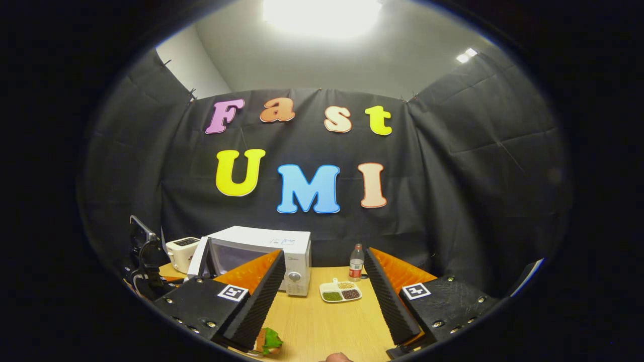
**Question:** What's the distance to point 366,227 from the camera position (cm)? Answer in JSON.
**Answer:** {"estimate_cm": 87.7}

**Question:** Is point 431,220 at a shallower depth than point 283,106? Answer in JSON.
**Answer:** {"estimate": true}

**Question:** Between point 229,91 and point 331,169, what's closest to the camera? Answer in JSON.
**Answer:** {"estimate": "point 331,169"}

